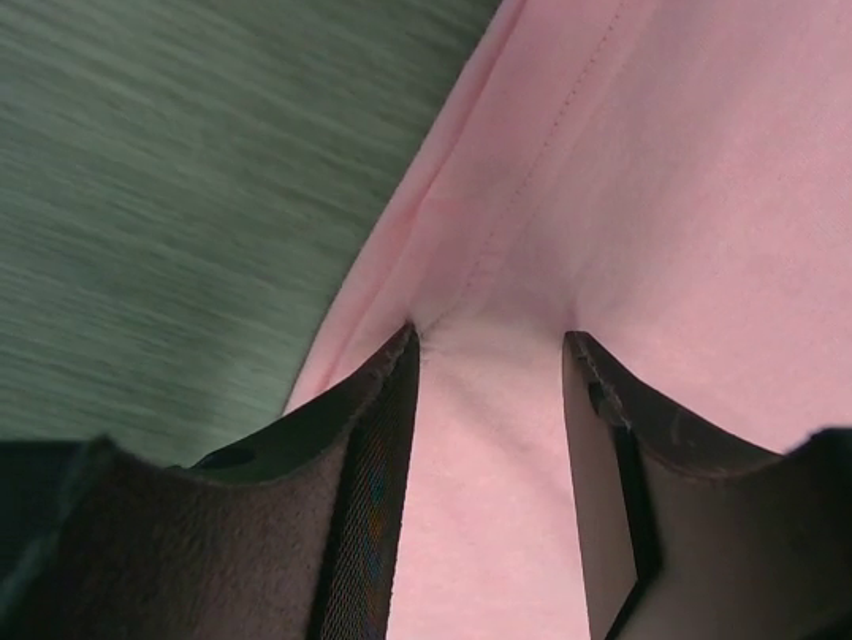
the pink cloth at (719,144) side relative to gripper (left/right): right
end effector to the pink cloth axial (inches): 1
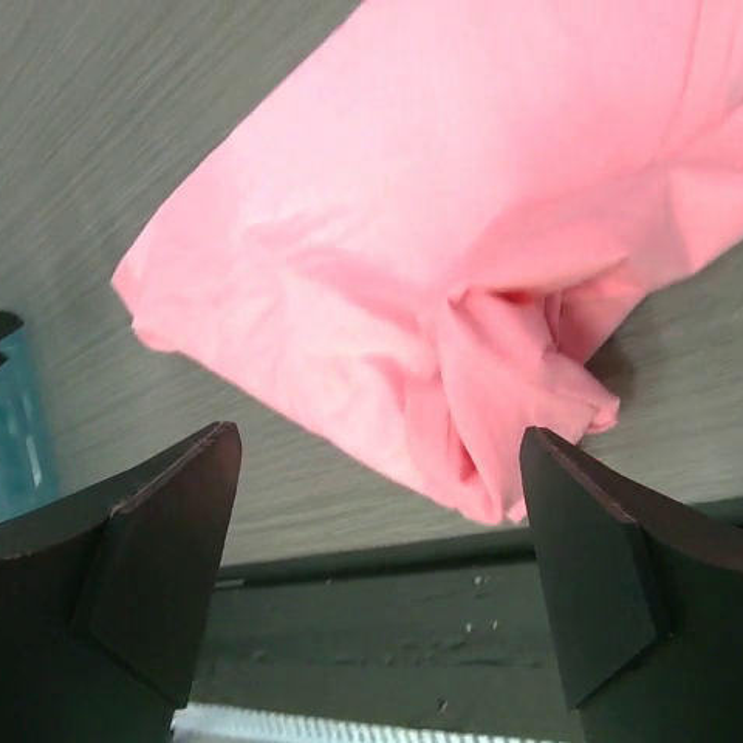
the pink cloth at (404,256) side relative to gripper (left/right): right
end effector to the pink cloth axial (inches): 8
